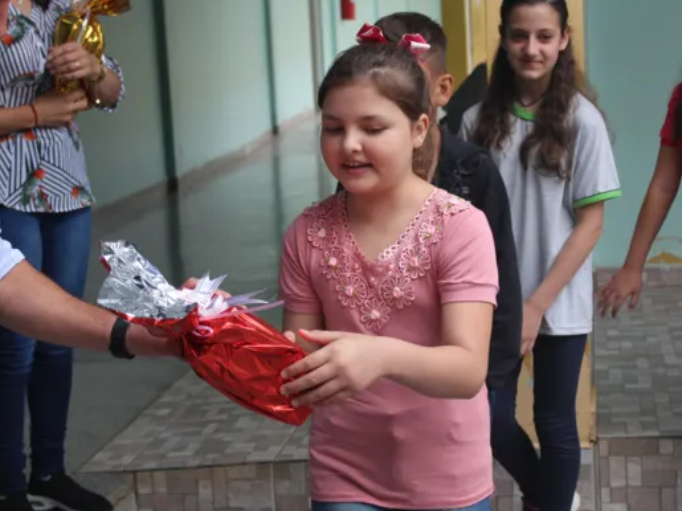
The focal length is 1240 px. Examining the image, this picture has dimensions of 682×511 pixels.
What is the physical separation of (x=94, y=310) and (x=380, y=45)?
55cm

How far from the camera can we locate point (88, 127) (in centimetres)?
809

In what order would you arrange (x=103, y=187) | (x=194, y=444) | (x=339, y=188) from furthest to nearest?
(x=103, y=187)
(x=194, y=444)
(x=339, y=188)

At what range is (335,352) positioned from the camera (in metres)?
1.40

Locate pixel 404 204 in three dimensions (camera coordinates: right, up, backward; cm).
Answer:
(9, 7, -176)

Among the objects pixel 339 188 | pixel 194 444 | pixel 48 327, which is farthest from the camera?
pixel 194 444

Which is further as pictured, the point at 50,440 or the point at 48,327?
the point at 50,440

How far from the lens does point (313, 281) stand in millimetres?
1786

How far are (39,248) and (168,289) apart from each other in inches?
53.2

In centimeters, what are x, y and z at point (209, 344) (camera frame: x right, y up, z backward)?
(-16, -11, -150)

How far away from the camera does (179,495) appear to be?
10.7 ft

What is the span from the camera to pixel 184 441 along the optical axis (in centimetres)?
357

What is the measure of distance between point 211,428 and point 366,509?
6.40 feet

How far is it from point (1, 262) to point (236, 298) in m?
0.30

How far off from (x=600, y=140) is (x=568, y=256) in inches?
10.1

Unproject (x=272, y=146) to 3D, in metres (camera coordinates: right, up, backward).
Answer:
(-0.72, 1.15, -13.06)

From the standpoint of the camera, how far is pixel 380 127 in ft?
5.52

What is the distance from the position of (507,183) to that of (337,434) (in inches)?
41.0

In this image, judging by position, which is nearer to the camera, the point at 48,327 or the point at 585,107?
the point at 48,327

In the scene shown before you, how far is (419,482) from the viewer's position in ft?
5.84

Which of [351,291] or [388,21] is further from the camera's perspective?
[388,21]

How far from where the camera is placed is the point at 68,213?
285cm

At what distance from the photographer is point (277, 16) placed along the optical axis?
13836mm
